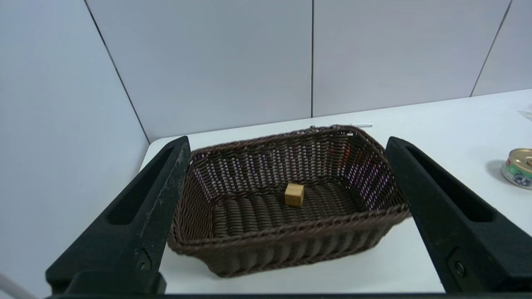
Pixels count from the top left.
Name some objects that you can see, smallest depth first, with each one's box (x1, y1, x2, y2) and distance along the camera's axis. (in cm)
1. small wooden cube: [285, 183, 304, 207]; 41.7 cm
2. tin can: [501, 149, 532, 190]; 41.8 cm
3. brown wicker basket: [168, 126, 410, 277]; 44.6 cm

